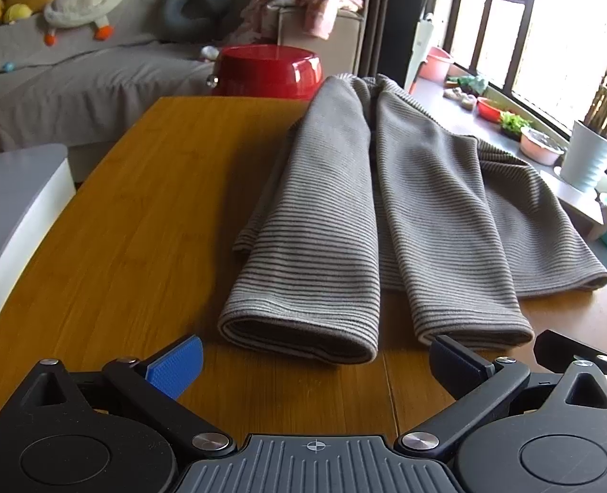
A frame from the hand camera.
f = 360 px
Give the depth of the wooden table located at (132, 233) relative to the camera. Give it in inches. 10 in
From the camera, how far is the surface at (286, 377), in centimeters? 18 cm
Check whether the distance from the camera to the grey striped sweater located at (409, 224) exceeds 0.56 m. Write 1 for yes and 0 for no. 0
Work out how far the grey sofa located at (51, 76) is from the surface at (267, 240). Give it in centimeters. 130 cm
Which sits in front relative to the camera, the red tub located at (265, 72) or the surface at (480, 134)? the red tub located at (265, 72)
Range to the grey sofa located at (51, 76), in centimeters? 94 cm
